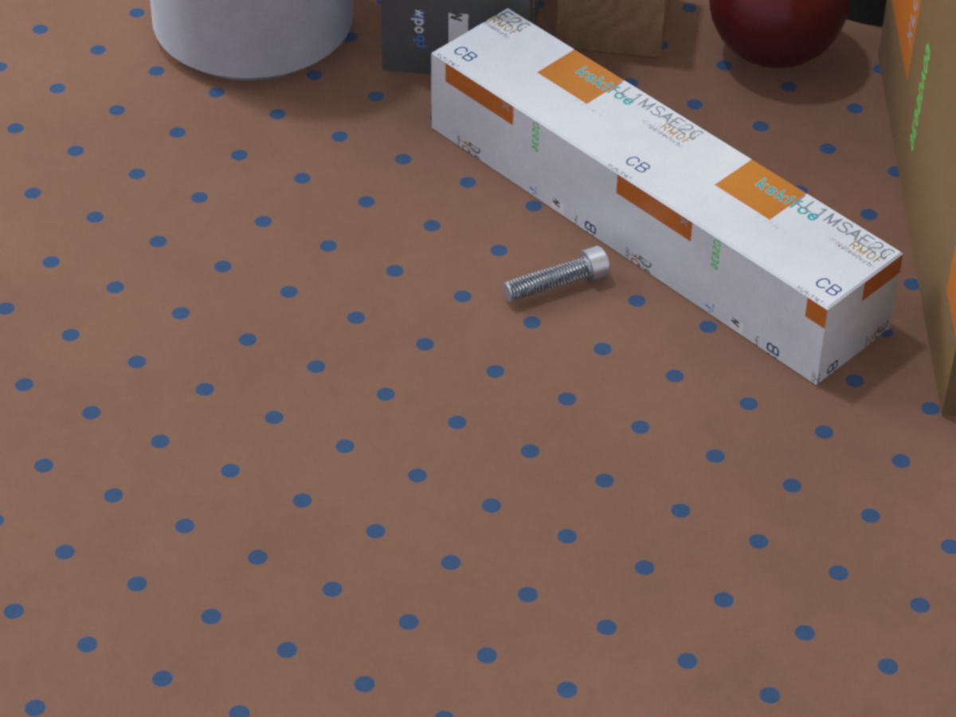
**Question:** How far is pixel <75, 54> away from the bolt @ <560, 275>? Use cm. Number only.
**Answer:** 24.1

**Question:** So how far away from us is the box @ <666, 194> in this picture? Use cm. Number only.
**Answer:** 89.1

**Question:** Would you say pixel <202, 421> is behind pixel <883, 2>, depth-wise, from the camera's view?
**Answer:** No

